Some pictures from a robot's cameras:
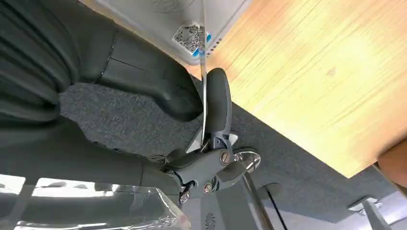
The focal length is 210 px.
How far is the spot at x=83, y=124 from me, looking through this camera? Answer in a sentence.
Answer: The distance from the camera to the spot at x=83, y=124 comes out to 112.2 cm.
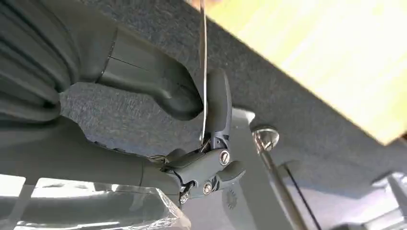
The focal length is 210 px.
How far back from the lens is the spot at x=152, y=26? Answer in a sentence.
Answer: The spot at x=152, y=26 has a depth from the camera of 92.0 cm.
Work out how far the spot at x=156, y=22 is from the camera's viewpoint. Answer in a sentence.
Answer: The camera is separated from the spot at x=156, y=22 by 91.4 cm.
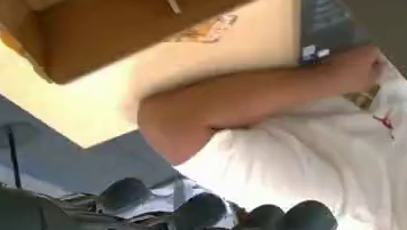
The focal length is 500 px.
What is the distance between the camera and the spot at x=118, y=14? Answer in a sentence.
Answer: The photo places the spot at x=118, y=14 at a depth of 32.8 cm.
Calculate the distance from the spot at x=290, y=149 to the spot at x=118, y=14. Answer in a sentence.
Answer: The spot at x=290, y=149 and the spot at x=118, y=14 sit about 41.3 cm from each other.
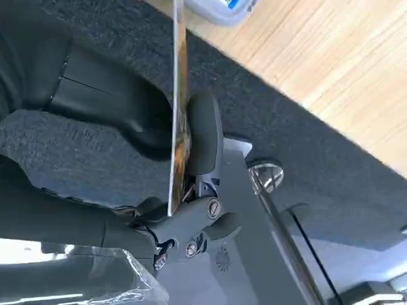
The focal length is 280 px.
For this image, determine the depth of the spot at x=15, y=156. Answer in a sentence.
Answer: The distance from the camera to the spot at x=15, y=156 comes out to 108.6 cm.
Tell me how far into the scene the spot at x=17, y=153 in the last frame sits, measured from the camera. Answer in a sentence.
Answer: The distance from the camera to the spot at x=17, y=153 in the last frame comes out to 108.2 cm.
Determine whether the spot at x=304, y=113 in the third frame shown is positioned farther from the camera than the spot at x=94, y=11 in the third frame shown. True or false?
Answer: true
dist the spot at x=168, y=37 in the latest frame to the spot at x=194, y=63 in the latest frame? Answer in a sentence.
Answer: The vector from the spot at x=168, y=37 in the latest frame to the spot at x=194, y=63 in the latest frame has a length of 13.5 cm.
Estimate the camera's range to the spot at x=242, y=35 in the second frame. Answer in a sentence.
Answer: The camera depth at the spot at x=242, y=35 in the second frame is 21.6 cm.
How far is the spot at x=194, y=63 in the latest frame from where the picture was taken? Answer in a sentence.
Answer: The camera is separated from the spot at x=194, y=63 in the latest frame by 103.1 cm.
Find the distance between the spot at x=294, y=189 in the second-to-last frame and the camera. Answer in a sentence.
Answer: The camera depth at the spot at x=294, y=189 in the second-to-last frame is 67.8 cm.
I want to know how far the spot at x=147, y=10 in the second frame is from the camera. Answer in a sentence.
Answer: From where the picture was taken, the spot at x=147, y=10 in the second frame is about 87.6 cm away.
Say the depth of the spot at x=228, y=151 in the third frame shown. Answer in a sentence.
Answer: The depth of the spot at x=228, y=151 in the third frame shown is 64.5 cm.
